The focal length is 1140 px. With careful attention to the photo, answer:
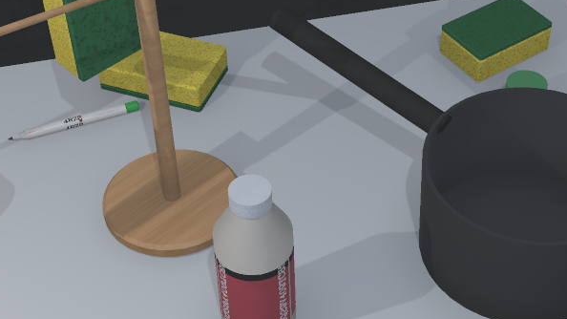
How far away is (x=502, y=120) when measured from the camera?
36.75 inches

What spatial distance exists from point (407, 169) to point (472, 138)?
0.241ft

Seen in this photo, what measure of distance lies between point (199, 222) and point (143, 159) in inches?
3.59

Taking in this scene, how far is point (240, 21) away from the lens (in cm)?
217.6

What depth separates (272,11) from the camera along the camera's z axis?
219.5 centimetres

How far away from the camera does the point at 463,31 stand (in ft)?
3.50

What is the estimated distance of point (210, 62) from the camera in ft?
3.45

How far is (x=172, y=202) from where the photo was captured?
94.6 centimetres

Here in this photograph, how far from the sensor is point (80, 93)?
1070mm

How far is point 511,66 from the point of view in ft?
3.53

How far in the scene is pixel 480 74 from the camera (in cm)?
105.7

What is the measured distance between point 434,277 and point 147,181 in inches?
10.06

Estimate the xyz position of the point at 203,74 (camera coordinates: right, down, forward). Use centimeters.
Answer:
(-7.3, -7.8, 103.9)

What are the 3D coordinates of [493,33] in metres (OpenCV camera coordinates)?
(0.198, -0.118, 1.063)

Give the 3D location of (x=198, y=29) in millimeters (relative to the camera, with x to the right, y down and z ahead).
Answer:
(-162, -247, 2163)
